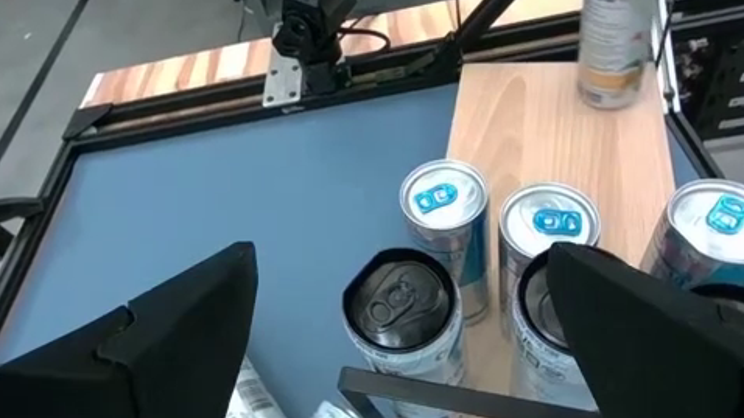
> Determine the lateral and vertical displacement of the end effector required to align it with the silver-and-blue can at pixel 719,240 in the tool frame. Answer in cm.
You'd move 16.9 centimetres right and 5.9 centimetres down.
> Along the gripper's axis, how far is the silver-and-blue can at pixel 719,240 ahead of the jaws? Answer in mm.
I'd say 125 millimetres.
